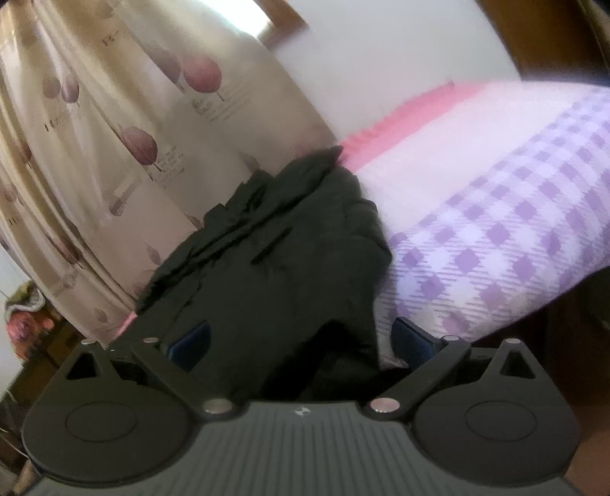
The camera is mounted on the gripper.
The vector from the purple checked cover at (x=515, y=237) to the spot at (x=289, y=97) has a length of 65.5 cm.
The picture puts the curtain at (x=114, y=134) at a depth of 64.0 cm.
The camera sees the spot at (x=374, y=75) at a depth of 60.3 cm.
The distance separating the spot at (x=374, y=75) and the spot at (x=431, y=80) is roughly 15.6 cm.
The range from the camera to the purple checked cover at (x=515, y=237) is 13.2 cm.
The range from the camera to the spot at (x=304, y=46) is 57.4 cm.
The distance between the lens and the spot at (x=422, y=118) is 43.6 cm.
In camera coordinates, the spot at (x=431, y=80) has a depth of 59.1 cm.
